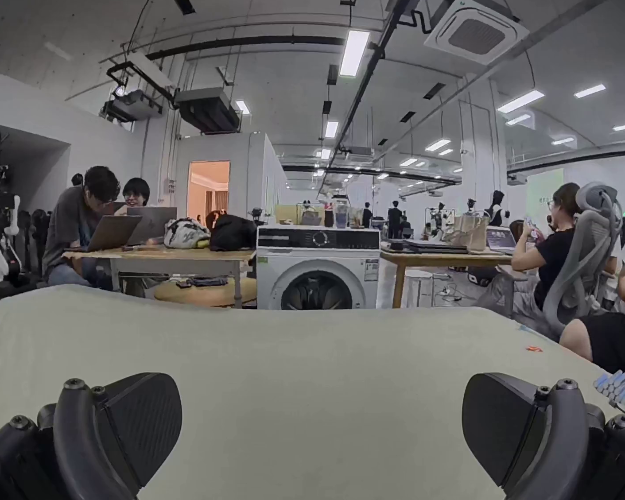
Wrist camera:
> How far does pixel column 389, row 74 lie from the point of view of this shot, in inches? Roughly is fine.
218 in
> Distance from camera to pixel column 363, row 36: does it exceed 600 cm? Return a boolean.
false
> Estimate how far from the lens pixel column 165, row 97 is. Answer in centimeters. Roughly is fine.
418 cm
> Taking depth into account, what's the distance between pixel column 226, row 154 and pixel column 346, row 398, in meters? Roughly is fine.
6.25 m
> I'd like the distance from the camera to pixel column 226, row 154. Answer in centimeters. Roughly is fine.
565 cm
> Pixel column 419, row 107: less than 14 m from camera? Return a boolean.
true
